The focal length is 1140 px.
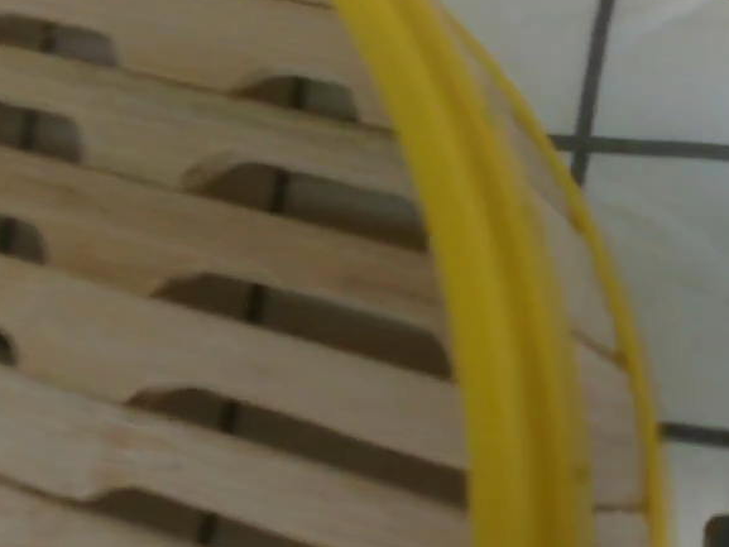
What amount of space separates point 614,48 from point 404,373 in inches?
2.67

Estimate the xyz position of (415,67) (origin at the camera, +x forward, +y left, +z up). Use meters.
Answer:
(0.109, -0.005, 0.019)

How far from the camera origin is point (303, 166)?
158mm

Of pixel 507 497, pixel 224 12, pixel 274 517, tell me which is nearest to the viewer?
pixel 507 497

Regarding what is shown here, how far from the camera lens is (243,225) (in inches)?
6.30

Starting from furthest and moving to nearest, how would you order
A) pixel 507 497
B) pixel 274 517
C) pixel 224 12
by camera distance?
pixel 224 12 > pixel 274 517 > pixel 507 497

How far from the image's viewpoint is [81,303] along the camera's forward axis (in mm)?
167

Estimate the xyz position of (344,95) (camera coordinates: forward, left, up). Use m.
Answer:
(0.156, 0.002, 0.024)

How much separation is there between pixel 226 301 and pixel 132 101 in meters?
0.034

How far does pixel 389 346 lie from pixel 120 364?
0.127 feet

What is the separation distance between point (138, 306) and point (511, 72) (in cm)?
6.8

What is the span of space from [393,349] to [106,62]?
64mm

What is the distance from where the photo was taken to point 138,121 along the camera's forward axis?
6.73 inches

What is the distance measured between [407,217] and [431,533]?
0.041 m

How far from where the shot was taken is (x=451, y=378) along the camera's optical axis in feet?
0.462

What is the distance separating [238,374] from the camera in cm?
15.4

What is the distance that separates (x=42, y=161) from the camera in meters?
0.176

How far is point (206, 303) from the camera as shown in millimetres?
159

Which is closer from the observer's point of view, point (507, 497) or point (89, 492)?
point (507, 497)

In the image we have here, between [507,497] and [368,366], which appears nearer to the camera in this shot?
[507,497]

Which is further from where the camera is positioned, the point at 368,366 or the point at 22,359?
the point at 22,359

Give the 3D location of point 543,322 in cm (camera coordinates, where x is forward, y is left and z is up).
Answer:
(10.2, -1.6, -0.4)

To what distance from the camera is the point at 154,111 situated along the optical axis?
170 millimetres
